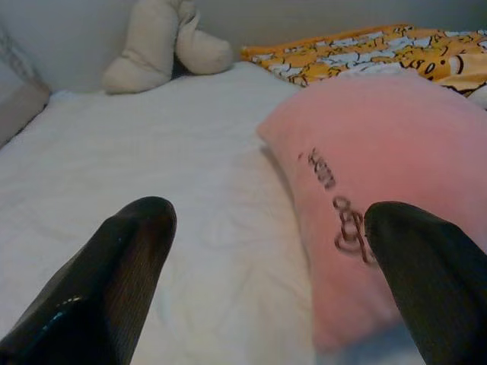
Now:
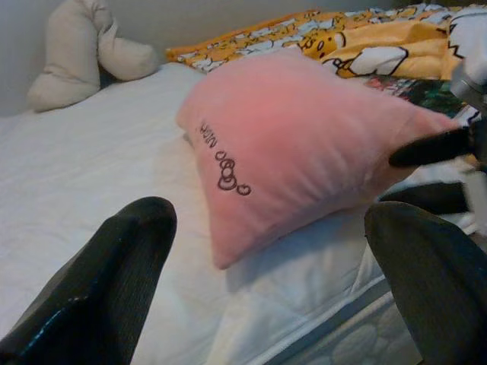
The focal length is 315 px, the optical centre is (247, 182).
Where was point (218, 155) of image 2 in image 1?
[337, 201]
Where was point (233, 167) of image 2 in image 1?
[359, 224]
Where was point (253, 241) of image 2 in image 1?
[374, 328]
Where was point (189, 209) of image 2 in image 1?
[271, 246]
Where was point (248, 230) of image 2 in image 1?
[371, 313]
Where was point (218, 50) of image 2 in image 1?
[296, 56]
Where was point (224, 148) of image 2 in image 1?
[348, 195]
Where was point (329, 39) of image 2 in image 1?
[442, 62]
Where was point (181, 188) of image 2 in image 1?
[260, 215]
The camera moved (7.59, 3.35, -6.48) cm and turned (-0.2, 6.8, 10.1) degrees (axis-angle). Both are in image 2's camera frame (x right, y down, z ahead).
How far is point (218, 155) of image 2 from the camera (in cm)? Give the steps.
In image 1: (337, 201)
Lens distortion: small
With the camera's turn undone = (337, 201) rotated by (0.2, -6.8, -10.1) degrees = (300, 187)
Disparity in x = 300 - 218 = 82 px
Pixels from centre = 300 - 247 = 53 px
Depth = (focal length * move right - pixels from centre * move ahead) / disparity = (315 * 7.59 - 53 * (-6.48)) / 82 = (2390.85 - (-343.44)) / 82 = 2734.29 / 82 = 33.3 cm
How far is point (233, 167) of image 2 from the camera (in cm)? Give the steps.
In image 1: (359, 224)
Lens distortion: small
With the camera's turn undone = (359, 224) rotated by (0.2, -6.8, -10.1) degrees = (324, 205)
Disparity in x = 324 - 233 = 91 px
Pixels from centre = 324 - 247 = 77 px
Depth = (focal length * move right - pixels from centre * move ahead) / disparity = (315 * 7.59 - 77 * (-6.48)) / 91 = (2390.85 - (-498.96)) / 91 = 2889.81 / 91 = 31.8 cm
